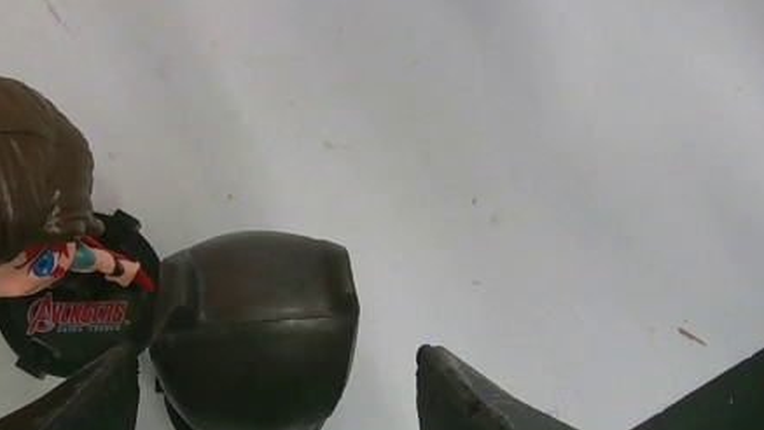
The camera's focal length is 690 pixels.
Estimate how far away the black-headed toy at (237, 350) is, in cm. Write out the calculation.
Physical span ~ 4.0 cm
Opposite edges: (149, 350), (354, 350)
Span in pixels = 354 - 149 = 205 px
Distance = focal length * physical span / span in pixels = 690 * 4.0 / 205 = 13.5 cm
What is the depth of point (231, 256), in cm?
13.3
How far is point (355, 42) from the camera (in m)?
0.25
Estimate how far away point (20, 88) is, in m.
0.15
